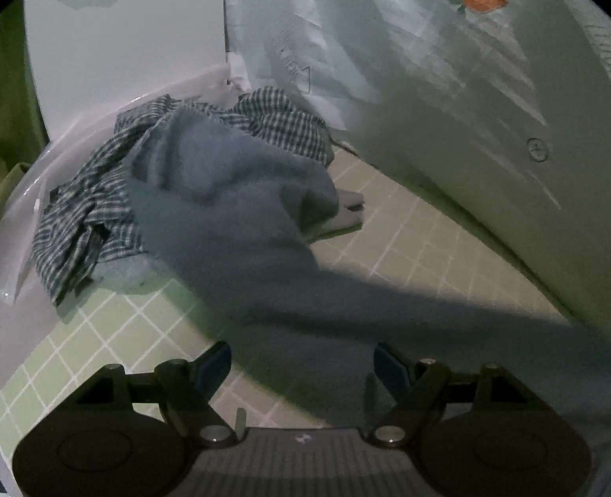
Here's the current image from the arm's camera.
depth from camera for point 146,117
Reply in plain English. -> I'd estimate 28 centimeters.
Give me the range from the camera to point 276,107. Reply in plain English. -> Depth: 38 centimeters.
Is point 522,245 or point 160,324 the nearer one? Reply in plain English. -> point 160,324
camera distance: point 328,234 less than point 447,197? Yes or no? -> yes
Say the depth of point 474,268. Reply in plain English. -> Approximately 35 centimeters.
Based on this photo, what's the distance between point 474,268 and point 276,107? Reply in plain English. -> Approximately 35 centimeters.
